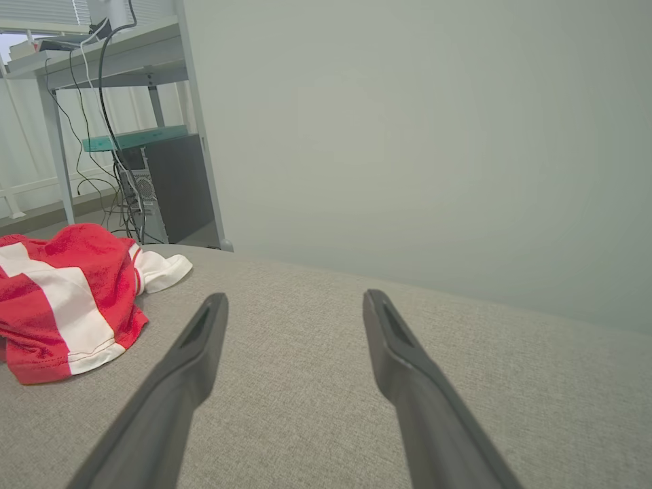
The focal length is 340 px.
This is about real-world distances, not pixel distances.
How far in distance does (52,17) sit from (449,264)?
2.721 meters

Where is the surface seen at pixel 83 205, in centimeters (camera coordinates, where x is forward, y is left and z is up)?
(218.8, 168.7, 27.8)

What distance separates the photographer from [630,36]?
43.6 cm

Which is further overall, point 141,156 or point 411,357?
point 141,156

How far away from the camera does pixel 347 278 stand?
41.1 cm

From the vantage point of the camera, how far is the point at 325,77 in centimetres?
61.4

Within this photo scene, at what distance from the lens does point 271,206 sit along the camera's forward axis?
76.8 cm

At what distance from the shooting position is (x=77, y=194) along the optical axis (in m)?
2.293

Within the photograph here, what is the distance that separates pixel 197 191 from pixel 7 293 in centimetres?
152.4

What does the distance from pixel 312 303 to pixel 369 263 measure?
1.259 feet

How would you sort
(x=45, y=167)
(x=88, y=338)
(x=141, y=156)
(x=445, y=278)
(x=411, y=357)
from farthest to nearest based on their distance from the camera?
(x=45, y=167) > (x=141, y=156) > (x=445, y=278) > (x=88, y=338) > (x=411, y=357)

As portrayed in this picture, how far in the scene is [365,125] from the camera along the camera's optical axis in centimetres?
61.3

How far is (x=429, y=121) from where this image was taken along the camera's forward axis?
56.8cm

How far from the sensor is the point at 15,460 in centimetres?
17.4

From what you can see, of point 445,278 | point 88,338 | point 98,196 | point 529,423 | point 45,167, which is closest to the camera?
point 529,423

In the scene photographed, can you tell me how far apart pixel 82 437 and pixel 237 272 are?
0.814 ft

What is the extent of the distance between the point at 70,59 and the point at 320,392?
1220 millimetres

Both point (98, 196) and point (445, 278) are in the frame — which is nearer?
point (445, 278)

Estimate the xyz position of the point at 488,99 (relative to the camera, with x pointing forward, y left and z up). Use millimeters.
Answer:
(523, -232, 208)

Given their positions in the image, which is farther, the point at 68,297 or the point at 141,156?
the point at 141,156

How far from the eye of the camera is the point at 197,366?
0.074m

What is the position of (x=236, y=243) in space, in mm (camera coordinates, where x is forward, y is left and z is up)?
(866, 237, 2)

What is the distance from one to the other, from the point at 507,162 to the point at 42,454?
62.6 centimetres
